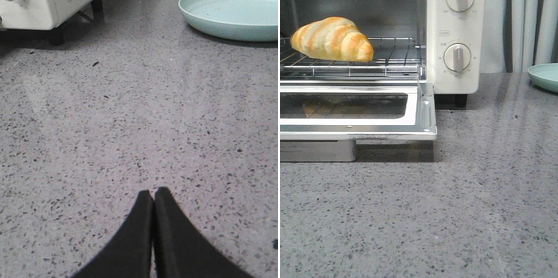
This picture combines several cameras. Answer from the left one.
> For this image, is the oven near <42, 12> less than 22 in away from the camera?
yes
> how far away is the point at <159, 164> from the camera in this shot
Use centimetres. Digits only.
19.2
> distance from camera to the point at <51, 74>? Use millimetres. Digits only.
308
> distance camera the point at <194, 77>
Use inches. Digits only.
11.2
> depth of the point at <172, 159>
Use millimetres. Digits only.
195
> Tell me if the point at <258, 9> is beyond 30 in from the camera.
no
